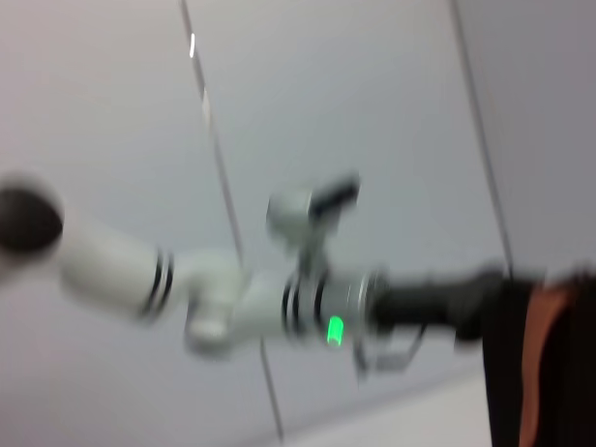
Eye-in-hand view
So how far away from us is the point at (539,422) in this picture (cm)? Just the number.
34.6
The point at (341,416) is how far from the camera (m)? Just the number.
0.849
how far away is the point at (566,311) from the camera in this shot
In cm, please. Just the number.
33.1
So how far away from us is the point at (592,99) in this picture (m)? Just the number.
0.701
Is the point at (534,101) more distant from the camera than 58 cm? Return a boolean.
True
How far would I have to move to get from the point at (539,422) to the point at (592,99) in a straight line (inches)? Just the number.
19.3
